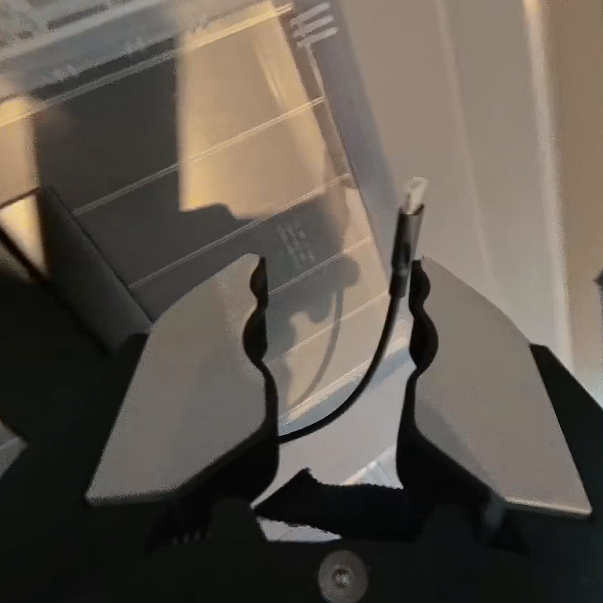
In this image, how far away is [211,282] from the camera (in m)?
0.11

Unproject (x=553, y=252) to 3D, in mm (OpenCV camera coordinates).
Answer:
(74, -15, 114)

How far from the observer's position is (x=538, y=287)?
12.6 cm

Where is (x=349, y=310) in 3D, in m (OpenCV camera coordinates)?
(0.028, 0.003, 0.221)

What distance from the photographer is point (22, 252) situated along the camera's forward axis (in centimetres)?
16.0

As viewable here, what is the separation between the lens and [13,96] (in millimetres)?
139

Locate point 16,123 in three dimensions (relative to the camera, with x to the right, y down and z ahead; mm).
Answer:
(-93, -60, 145)

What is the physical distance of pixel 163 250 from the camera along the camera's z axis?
0.583ft

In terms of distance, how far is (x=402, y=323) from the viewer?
0.23 m

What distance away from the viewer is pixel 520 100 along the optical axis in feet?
0.31

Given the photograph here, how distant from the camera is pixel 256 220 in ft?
0.61

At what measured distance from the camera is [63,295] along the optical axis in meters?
0.17
